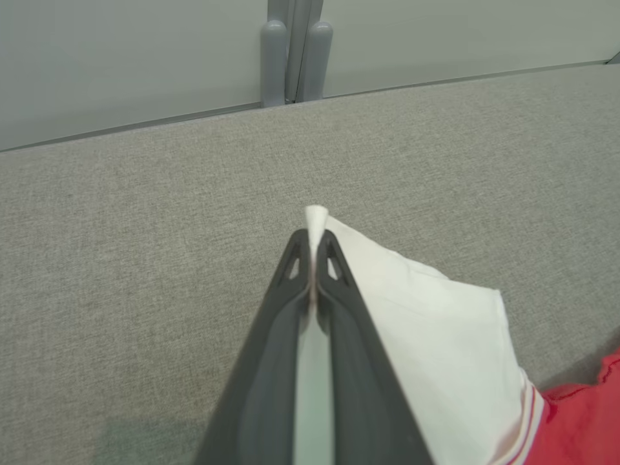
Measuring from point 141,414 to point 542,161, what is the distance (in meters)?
0.307

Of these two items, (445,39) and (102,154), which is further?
(445,39)

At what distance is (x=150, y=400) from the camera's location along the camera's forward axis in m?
0.141

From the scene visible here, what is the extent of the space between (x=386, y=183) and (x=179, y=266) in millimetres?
138

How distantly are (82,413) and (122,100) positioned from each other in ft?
1.570

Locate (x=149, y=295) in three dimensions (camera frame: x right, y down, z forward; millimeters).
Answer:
(-82, 32, 159)

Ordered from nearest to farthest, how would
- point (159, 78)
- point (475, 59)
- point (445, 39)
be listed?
point (159, 78), point (445, 39), point (475, 59)

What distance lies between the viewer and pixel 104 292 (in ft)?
0.511

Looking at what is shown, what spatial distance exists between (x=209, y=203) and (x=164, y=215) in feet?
0.086

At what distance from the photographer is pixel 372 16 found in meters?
0.472

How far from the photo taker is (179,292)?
0.161 m

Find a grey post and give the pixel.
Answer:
(274,64)

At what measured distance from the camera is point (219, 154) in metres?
0.205

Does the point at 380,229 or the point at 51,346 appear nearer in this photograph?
the point at 51,346

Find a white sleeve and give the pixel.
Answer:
[438,323]

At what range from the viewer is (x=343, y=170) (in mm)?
209

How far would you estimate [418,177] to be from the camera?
216 mm

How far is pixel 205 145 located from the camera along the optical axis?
208 millimetres

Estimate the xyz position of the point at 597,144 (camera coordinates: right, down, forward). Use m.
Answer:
(0.245, -0.074, 0.262)
